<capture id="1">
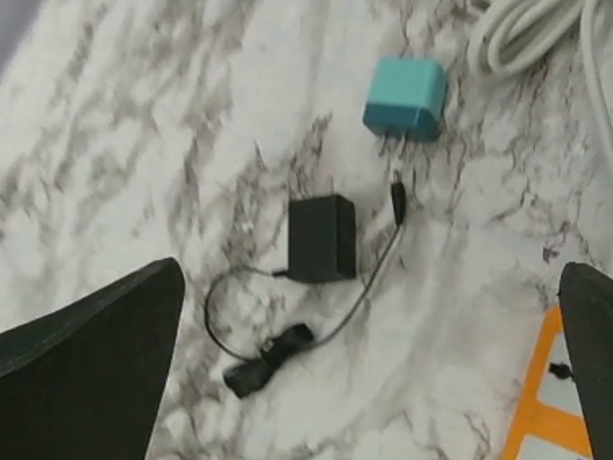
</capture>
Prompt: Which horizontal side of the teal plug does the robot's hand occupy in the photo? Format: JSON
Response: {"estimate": "left"}

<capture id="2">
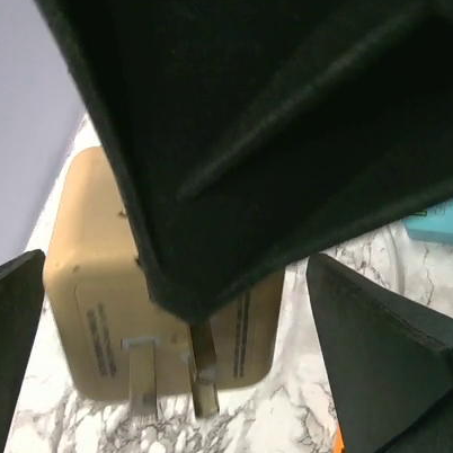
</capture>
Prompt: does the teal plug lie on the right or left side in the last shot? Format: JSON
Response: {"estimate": "right"}

